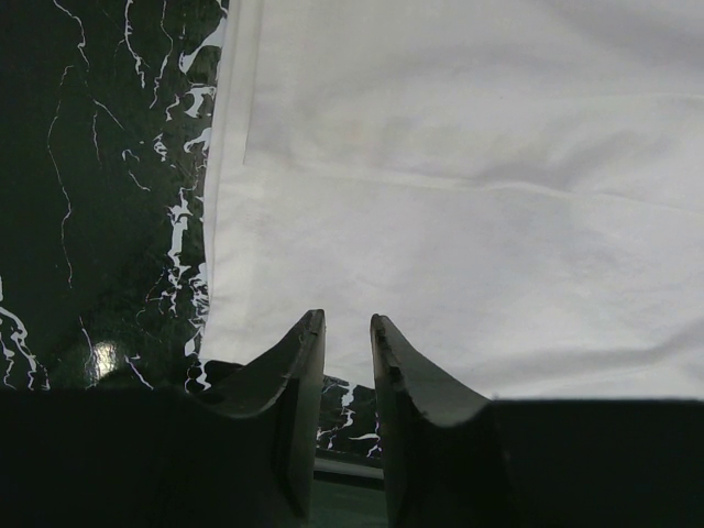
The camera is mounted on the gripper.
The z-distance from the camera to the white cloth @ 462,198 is 8.7 inches.
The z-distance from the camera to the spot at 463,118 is 7.8 inches.
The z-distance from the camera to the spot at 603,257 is 9.5 inches.
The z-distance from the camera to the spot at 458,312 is 10.4 inches.
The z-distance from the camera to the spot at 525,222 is 9.0 inches.
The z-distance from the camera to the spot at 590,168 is 8.3 inches.
